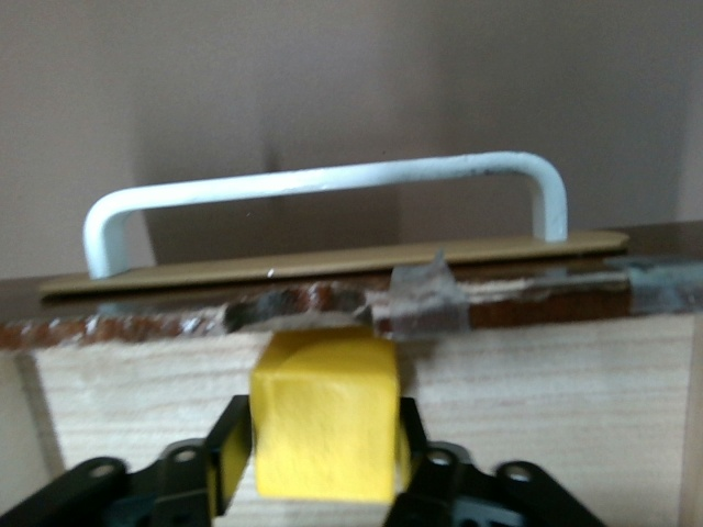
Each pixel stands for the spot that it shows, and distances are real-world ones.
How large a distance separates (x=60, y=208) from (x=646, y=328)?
36.0 cm

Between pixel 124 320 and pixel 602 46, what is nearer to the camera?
pixel 124 320

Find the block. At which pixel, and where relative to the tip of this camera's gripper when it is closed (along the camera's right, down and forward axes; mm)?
[324,417], offset (1, -10, -24)

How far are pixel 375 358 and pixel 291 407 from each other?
32mm

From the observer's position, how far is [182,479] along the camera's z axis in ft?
0.35

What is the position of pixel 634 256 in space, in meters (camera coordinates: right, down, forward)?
(0.083, -0.003, 0.125)

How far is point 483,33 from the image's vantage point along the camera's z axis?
25.5 centimetres

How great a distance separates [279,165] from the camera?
284 mm

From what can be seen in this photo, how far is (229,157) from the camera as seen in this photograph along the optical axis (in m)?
0.28

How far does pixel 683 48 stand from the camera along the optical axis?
0.25 m

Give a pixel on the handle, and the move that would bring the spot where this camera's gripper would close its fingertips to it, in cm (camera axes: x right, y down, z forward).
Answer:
(328, 177), offset (0.2, -8.9, -2.3)

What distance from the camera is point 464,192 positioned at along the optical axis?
0.28 metres

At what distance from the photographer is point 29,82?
0.909 ft

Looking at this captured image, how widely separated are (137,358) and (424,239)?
0.19 m

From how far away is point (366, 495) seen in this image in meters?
0.14

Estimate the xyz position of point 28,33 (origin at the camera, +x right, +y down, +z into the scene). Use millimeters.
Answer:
(-208, -148, 269)

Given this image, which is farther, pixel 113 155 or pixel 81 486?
pixel 113 155

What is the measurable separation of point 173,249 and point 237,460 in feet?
0.66

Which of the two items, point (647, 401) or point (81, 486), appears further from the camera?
point (647, 401)
